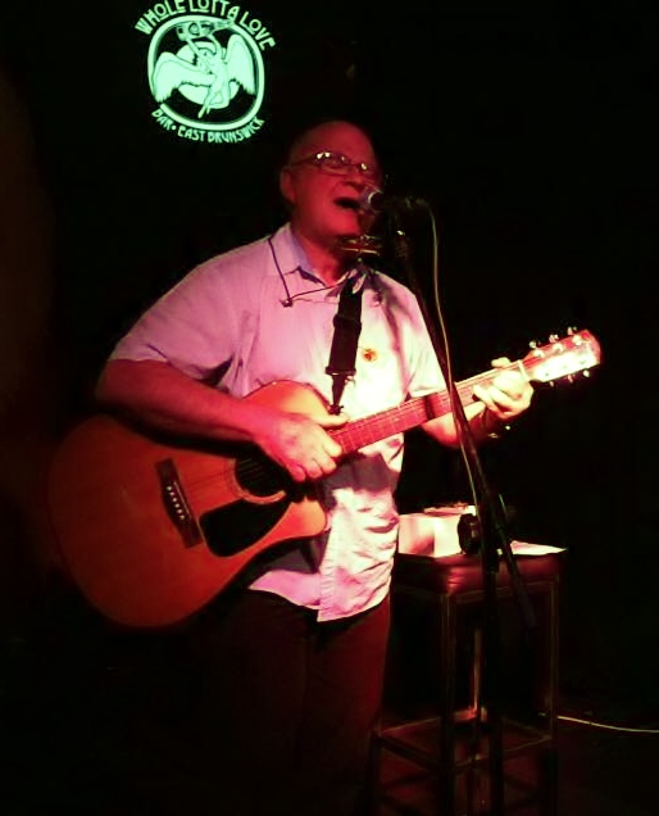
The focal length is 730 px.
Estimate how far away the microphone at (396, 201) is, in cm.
152.1
